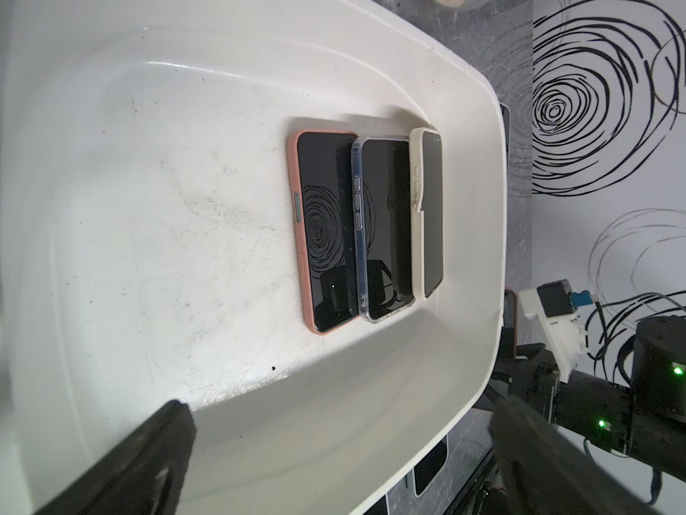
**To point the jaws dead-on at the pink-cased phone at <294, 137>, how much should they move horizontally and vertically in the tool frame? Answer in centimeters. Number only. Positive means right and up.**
(-3.3, 3.9)

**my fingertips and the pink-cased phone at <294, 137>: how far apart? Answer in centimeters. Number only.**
17.9

